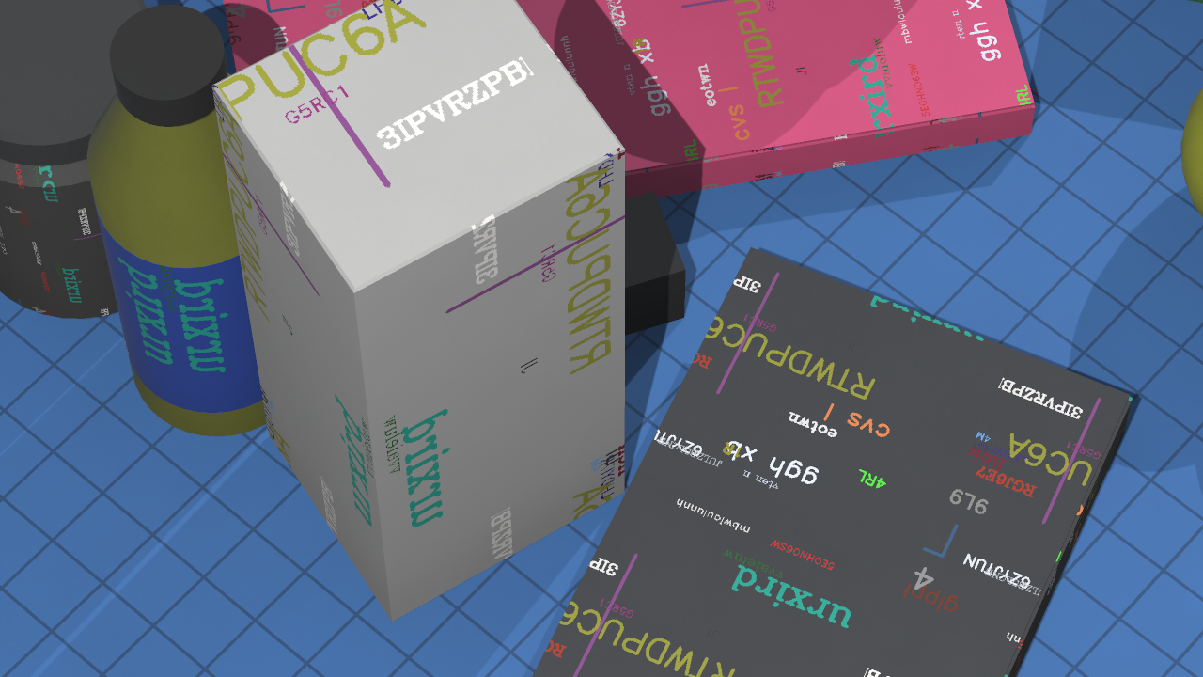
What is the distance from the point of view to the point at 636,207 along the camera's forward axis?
3.929ft

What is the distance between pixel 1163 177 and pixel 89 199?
0.328 meters

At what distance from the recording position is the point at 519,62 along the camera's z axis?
1.029 meters

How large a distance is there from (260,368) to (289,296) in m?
0.088

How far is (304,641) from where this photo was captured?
1.160m

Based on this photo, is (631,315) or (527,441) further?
(631,315)

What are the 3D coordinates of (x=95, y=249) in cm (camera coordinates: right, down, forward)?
(-14.7, -2.6, 117.3)

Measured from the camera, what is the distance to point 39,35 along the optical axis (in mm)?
1141

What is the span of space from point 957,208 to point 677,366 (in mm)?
102

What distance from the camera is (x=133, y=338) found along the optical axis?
3.810 ft

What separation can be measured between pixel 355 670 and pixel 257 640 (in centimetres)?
3.0

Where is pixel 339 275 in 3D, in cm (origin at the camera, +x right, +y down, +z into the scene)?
(-6.5, -1.6, 100.1)

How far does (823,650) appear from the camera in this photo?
1.134 m

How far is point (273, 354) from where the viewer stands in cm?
112.7

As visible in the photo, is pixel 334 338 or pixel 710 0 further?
pixel 710 0

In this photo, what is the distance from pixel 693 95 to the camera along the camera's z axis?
1231 mm

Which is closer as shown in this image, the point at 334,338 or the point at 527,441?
the point at 334,338
